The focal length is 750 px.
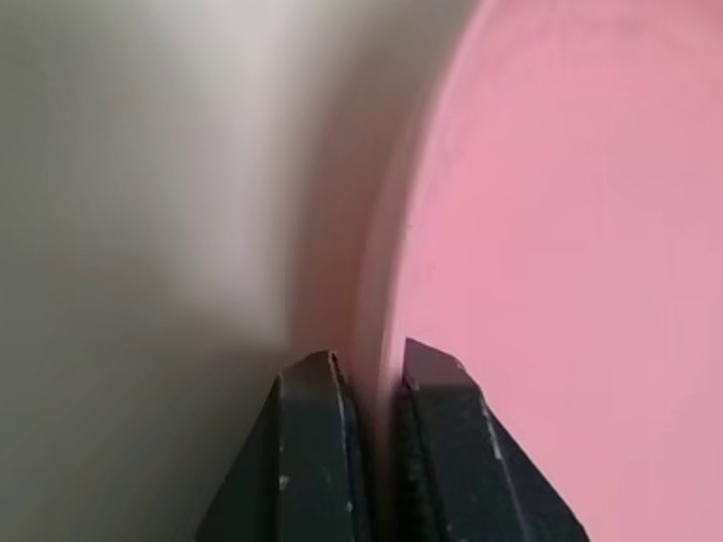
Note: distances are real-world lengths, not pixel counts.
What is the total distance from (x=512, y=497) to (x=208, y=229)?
5.3 centimetres

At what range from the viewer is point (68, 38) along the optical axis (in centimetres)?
9.1

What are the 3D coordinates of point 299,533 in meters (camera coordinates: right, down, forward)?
(-0.005, 0.022, 0.062)

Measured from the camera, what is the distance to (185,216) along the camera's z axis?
97mm

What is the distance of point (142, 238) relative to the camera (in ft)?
0.303

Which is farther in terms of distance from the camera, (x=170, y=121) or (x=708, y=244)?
(x=708, y=244)

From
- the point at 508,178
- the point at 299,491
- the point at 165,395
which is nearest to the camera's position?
the point at 299,491

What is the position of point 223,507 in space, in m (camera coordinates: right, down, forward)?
(-0.012, 0.021, 0.066)

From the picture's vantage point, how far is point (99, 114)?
0.092 meters

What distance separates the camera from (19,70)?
8.6 centimetres

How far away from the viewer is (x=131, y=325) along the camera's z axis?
89 mm

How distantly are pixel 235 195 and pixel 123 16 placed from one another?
27 millimetres

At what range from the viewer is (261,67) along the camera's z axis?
111 millimetres

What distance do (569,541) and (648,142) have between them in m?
0.112

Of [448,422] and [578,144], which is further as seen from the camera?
[578,144]

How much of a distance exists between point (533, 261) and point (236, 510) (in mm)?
78

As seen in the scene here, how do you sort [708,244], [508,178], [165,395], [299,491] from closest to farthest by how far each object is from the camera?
[299,491] → [165,395] → [508,178] → [708,244]

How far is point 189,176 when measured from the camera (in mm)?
99

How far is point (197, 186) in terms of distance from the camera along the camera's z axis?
99mm

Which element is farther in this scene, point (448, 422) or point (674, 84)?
point (674, 84)

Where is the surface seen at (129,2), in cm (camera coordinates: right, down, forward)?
(-3.0, -3.5, 9.8)

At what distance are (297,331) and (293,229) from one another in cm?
1.5

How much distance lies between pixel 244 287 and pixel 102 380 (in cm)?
2.4
